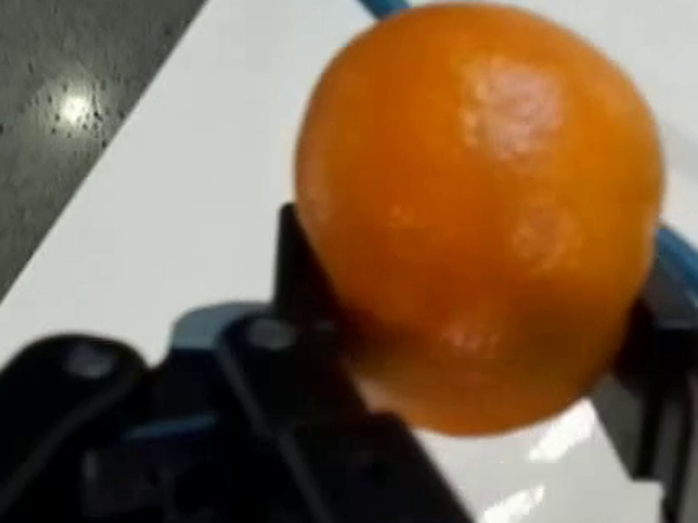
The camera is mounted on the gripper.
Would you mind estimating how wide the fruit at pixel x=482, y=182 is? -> 4.5 centimeters
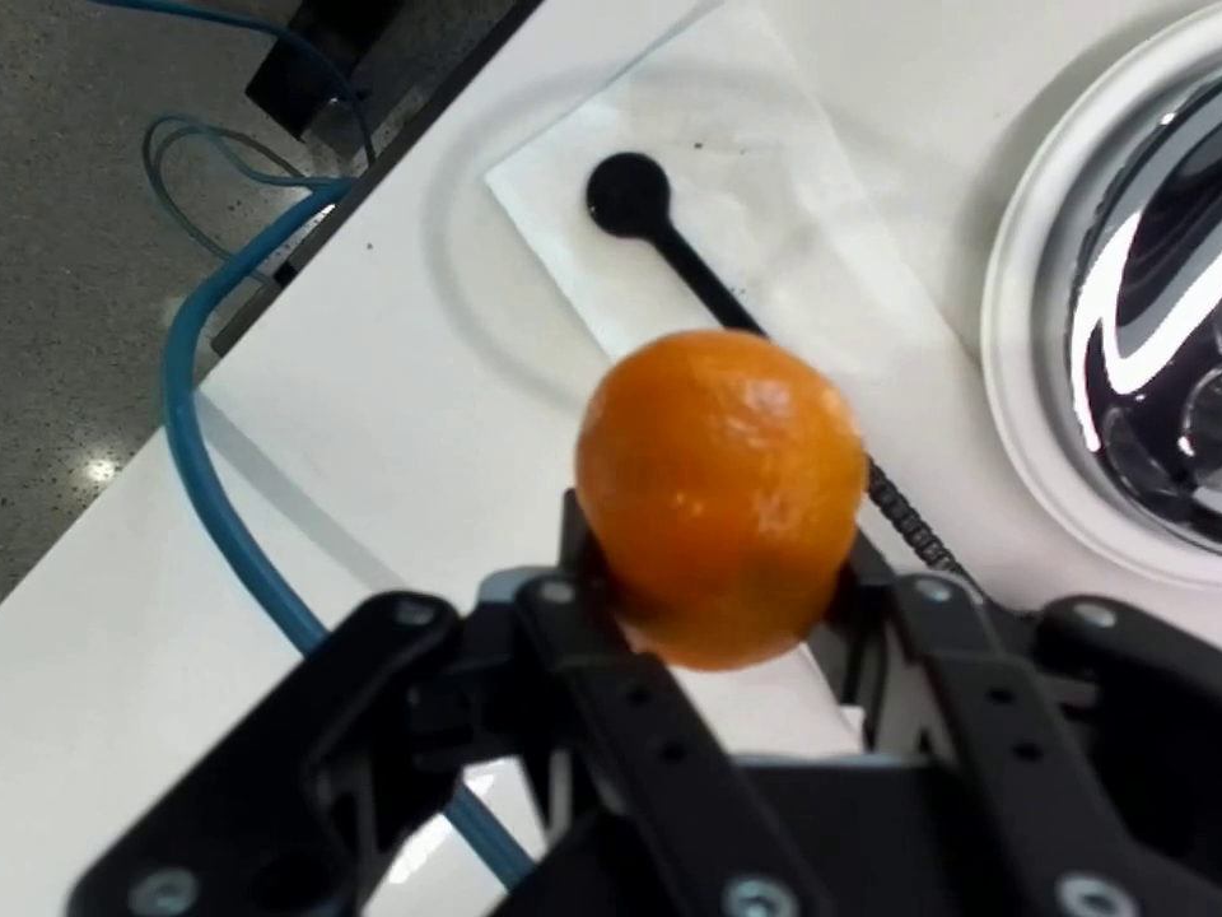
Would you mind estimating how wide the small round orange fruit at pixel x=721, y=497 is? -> 4.4 centimeters
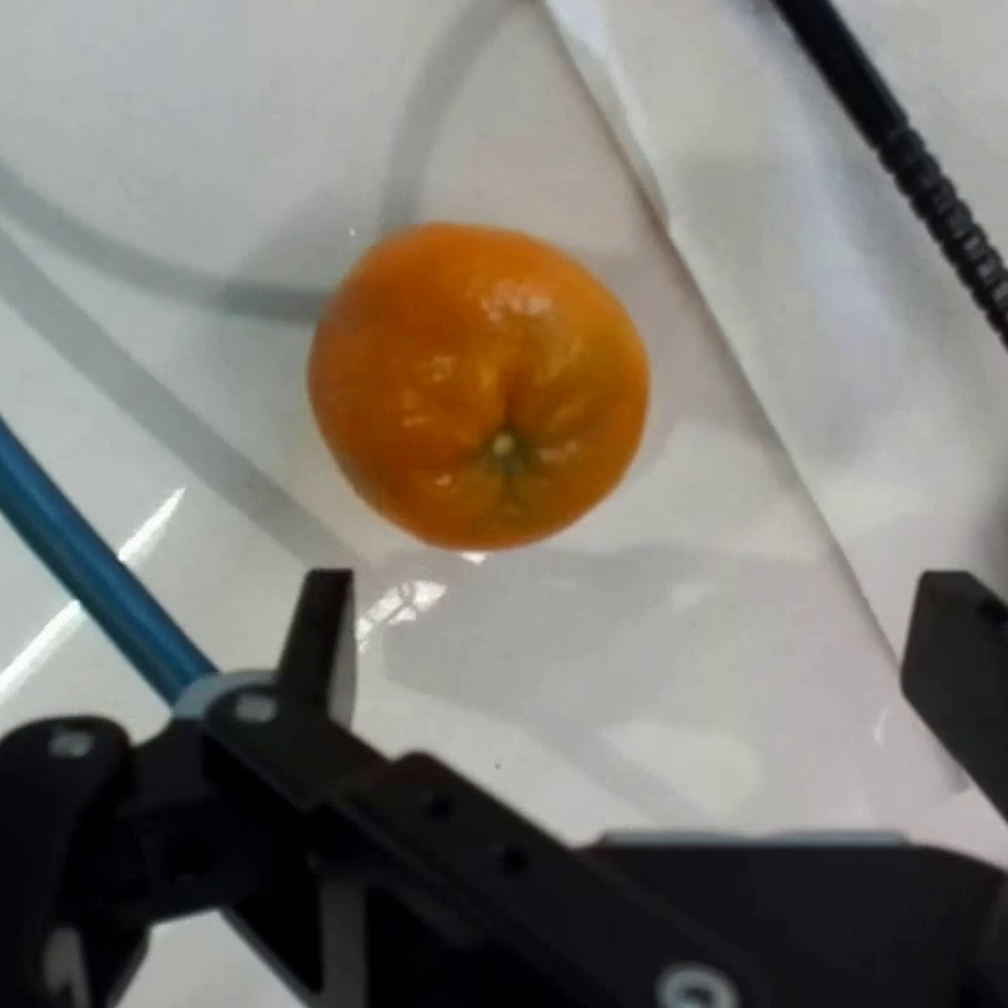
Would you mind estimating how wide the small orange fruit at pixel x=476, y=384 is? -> 5.5 centimeters
